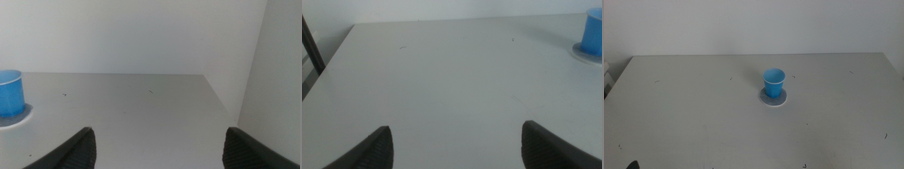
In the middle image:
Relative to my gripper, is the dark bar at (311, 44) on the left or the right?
Left.
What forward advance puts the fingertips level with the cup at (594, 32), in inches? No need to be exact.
12 inches.
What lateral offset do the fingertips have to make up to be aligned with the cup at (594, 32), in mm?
269 millimeters to the right.
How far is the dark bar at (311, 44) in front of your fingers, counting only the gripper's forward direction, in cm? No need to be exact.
32 centimeters.
